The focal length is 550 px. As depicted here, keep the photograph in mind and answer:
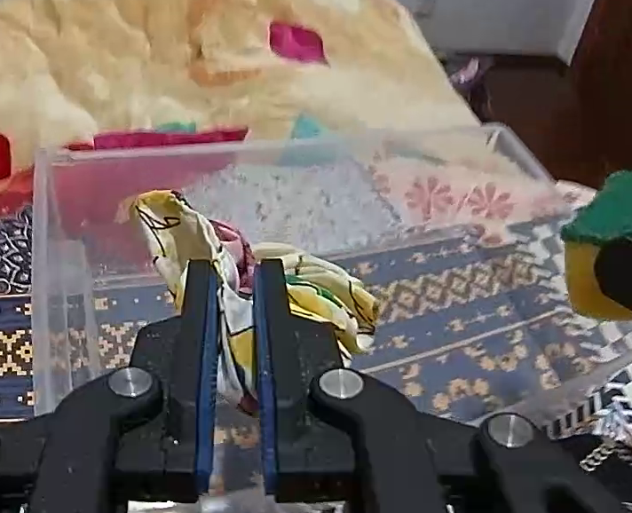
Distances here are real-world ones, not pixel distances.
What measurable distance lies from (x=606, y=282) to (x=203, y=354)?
11.2 cm

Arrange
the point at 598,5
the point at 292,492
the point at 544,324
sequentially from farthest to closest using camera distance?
the point at 598,5 > the point at 544,324 > the point at 292,492

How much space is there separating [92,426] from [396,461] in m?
0.041

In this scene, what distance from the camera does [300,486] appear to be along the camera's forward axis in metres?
0.072

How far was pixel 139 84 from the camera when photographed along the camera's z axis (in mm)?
612

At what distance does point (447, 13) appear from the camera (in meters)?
1.853

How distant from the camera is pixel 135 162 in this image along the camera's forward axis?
23.5 cm

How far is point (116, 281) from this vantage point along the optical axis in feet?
0.884

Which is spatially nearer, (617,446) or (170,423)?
(170,423)

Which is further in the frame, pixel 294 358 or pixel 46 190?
pixel 46 190

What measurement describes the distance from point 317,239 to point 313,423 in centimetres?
23.2

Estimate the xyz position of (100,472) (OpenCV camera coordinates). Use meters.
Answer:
(-0.025, 0.028, 0.061)

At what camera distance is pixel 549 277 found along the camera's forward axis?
339 mm

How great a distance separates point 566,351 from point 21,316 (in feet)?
0.984

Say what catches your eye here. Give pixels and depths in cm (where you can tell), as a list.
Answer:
- clear plastic bin [415,150]
- bunched floral cloth [324,291]: 15.4 cm

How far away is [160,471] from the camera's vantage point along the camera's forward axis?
0.068 m

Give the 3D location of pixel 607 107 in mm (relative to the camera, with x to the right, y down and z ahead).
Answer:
(1279, -563, 2058)

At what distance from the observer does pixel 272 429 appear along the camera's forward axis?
78 millimetres
